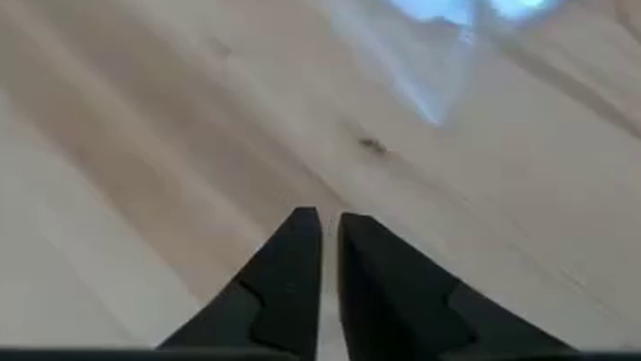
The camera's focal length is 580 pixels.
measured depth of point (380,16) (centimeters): 21
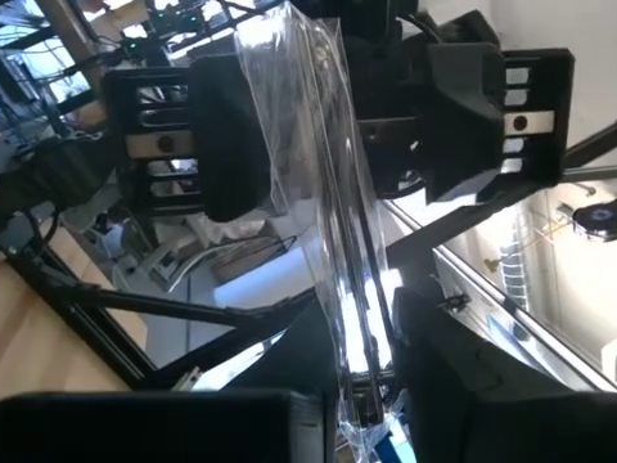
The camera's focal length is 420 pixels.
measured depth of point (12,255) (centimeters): 55
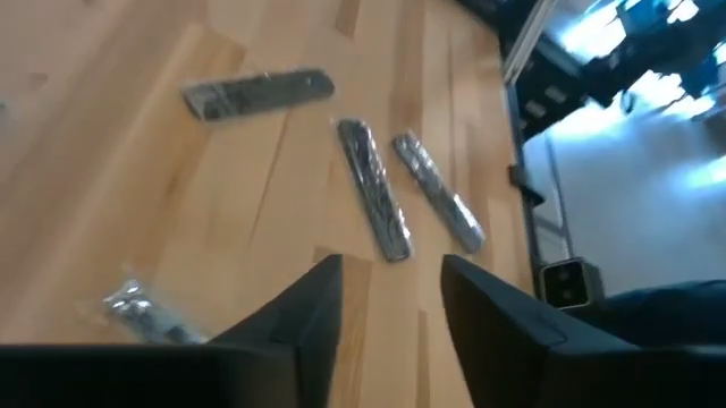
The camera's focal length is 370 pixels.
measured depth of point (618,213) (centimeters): 254
